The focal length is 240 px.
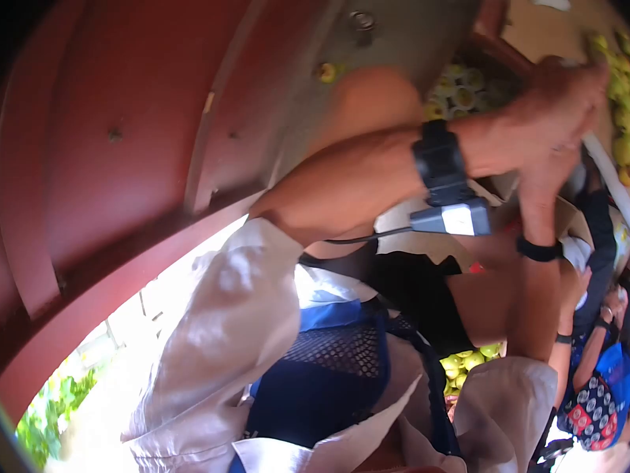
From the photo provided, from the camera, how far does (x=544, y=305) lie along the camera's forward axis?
187mm

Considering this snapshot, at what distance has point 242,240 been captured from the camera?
0.682 ft

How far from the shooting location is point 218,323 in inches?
6.28

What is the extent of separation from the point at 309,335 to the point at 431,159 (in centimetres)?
21.4

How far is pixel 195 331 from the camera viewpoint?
0.501 ft

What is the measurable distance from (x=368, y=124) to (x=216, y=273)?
0.190m

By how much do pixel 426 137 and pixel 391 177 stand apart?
42 mm

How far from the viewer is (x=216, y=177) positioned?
0.410 metres

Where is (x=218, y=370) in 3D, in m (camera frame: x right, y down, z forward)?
(-0.071, 0.095, 0.145)

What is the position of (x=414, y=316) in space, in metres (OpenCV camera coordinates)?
(0.248, 0.200, 0.546)

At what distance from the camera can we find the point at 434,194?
17.1 centimetres

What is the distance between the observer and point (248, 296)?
17.6 cm

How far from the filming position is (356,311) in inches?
10.92

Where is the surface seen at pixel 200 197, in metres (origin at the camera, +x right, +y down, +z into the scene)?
(-0.196, -0.068, 0.377)

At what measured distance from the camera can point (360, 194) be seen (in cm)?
18.7
